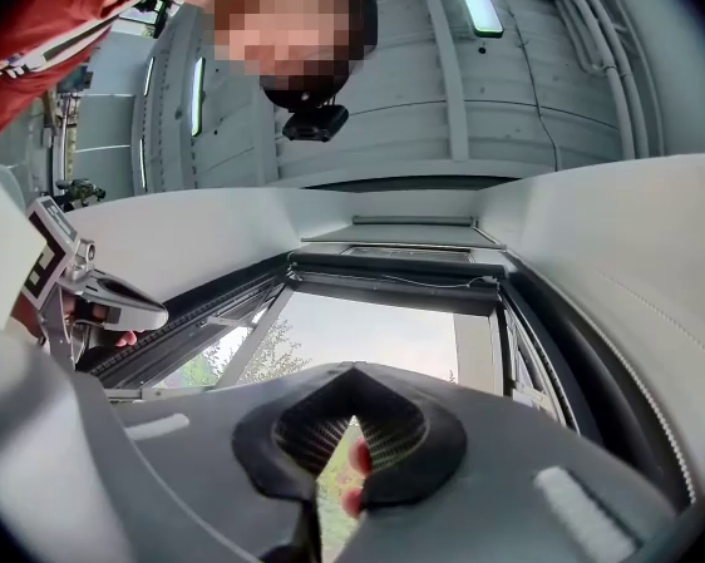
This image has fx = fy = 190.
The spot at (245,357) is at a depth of 50.7 cm.
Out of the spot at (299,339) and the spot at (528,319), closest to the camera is the spot at (528,319).
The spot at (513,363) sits 31.4 cm from the camera.
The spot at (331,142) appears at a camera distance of 143.5 cm.
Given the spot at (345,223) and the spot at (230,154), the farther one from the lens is the spot at (230,154).
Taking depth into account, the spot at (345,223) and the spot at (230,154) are 215.8 cm apart.
